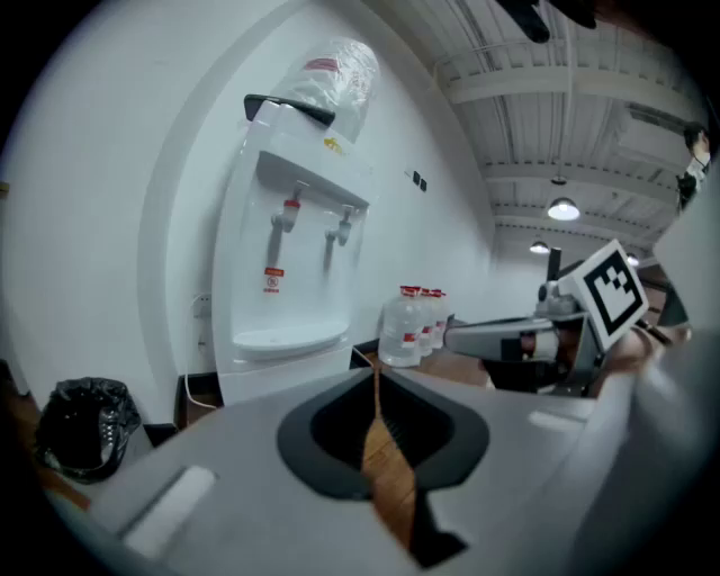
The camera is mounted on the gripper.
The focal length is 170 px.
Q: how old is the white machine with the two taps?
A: Can't tell from the photo
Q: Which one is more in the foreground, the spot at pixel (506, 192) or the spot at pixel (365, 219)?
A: spot at pixel (365, 219)
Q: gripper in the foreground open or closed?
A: Looks closed on a thin brown item
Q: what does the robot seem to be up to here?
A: Holding a thin brown leaf-like object
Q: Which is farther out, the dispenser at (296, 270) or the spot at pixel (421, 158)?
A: spot at pixel (421, 158)
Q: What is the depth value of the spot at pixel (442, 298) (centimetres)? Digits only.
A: 142.2
